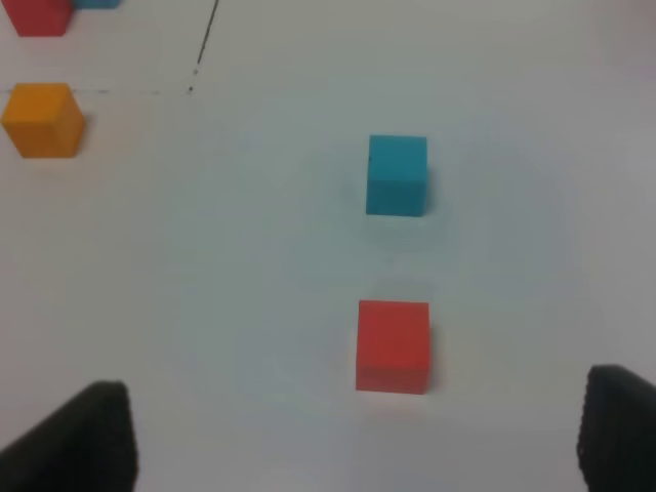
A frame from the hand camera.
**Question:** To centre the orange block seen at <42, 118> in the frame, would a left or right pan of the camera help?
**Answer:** left

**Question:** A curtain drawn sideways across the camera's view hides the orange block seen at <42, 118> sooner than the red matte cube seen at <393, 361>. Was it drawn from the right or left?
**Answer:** left

